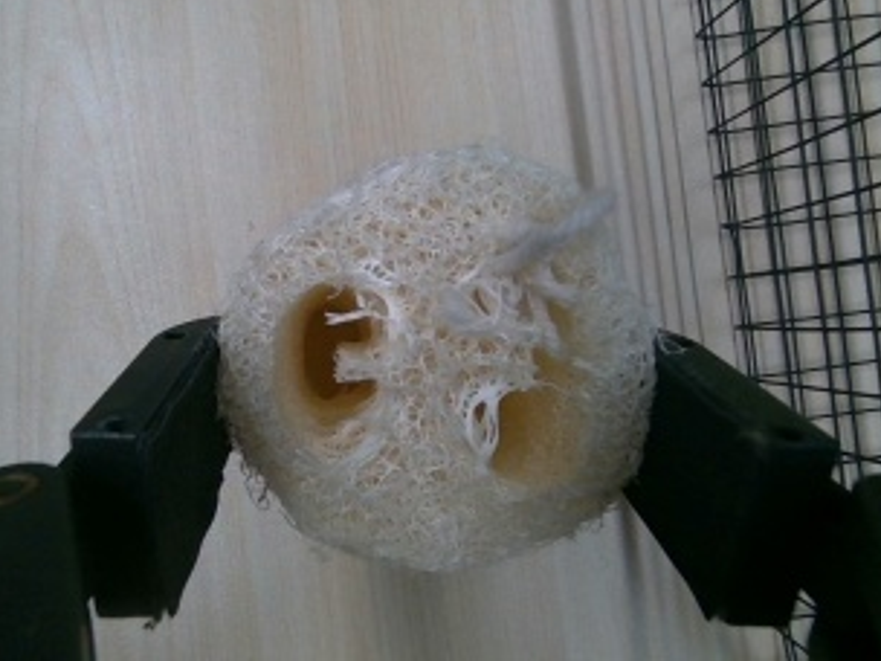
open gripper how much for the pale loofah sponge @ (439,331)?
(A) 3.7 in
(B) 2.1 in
B
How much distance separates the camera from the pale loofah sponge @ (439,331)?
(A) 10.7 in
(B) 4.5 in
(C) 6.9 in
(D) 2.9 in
D
